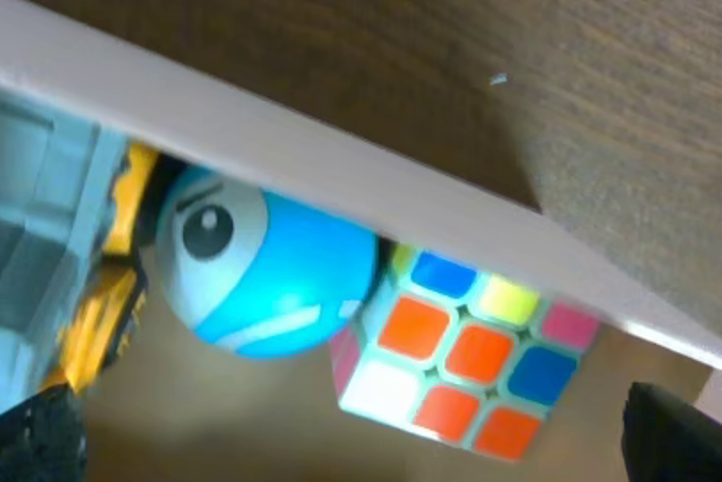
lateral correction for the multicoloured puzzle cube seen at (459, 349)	right
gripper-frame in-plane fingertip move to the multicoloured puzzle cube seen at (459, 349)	1.2 in right, 1.0 in down
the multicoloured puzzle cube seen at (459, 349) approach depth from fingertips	1.9 in
